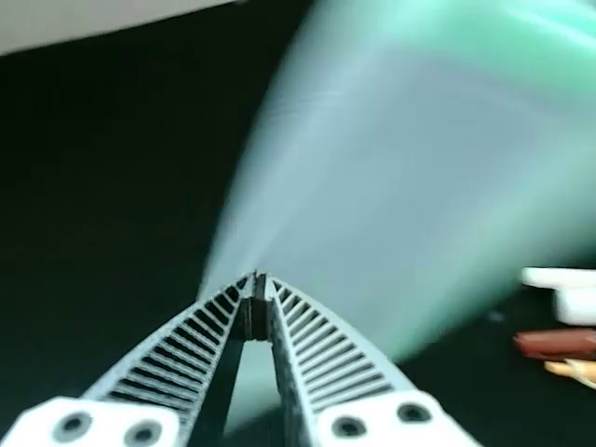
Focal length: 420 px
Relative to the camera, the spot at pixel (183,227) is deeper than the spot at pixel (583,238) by 5.4 cm.
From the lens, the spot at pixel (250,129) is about 31.8 cm away.
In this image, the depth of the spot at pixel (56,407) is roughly 7.2 cm.
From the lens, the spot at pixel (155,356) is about 9.1 cm away.
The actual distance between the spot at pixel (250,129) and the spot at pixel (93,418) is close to 26.8 cm.
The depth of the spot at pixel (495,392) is 22.1 cm.
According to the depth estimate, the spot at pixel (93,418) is 7.0 cm from the camera.
